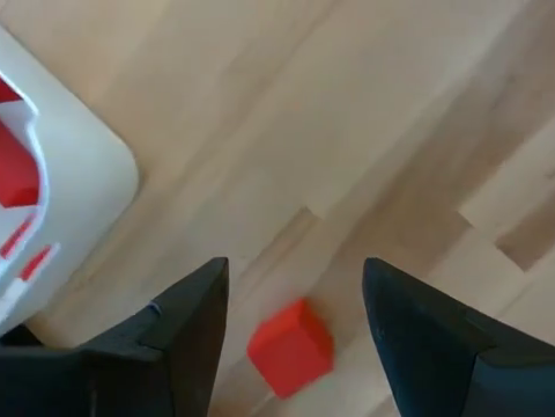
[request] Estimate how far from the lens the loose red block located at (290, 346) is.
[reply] 6.9in
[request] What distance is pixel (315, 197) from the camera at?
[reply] 7.6in
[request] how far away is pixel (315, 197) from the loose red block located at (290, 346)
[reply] 2.9in
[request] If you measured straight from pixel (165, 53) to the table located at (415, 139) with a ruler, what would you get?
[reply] 5.3in
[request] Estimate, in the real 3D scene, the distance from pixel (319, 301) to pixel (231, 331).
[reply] 2.1in
